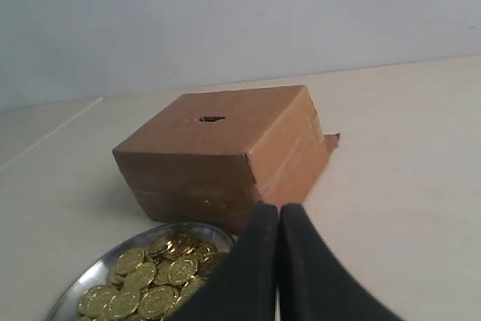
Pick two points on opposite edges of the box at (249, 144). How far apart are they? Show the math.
True size: about 24.0 cm
Opposite edges: (137, 199), (316, 112)
Size in pixels = sqrt((316 - 137)^2 + (199 - 112)^2) = 199 px
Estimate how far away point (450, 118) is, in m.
0.54
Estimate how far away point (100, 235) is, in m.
0.56
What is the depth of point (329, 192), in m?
0.49
